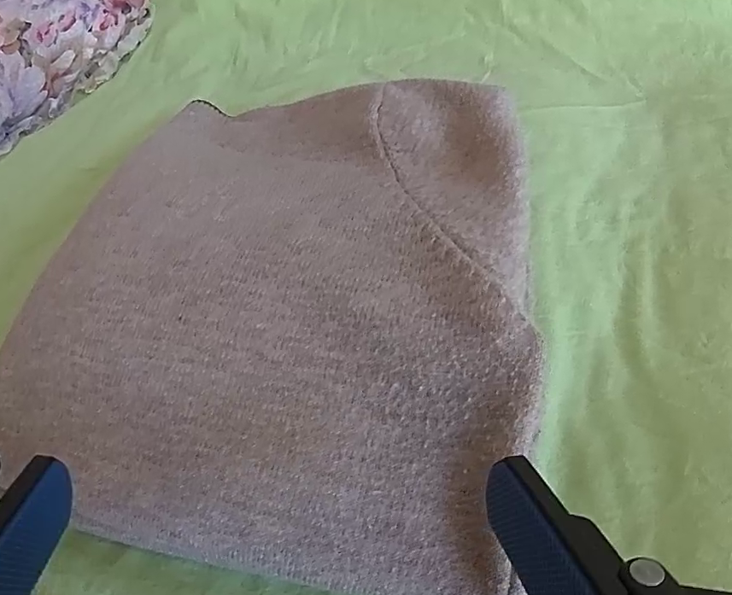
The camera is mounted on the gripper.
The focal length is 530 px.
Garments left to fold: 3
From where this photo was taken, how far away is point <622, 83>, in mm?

~368 mm

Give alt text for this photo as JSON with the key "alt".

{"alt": "A folded garment lying on a cloth between two gripper fingers"}

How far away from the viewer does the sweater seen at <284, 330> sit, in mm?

~179 mm

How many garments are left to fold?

3 garments

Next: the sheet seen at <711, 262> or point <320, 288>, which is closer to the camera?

Point <320, 288>

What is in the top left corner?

Something with a floral pattern

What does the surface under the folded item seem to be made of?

It seems to be made of thin woven cloth.

